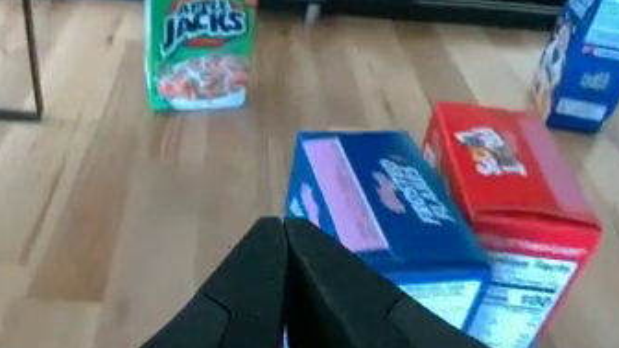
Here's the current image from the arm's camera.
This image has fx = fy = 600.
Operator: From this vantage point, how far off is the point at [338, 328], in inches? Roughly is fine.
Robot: 3 in
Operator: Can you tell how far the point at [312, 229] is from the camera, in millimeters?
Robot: 101 mm
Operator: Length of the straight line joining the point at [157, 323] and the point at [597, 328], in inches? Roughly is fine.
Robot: 9 in
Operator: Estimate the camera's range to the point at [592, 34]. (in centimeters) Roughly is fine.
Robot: 44 cm
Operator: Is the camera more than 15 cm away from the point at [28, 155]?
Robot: Yes
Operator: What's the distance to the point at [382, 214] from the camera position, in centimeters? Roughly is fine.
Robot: 19 cm
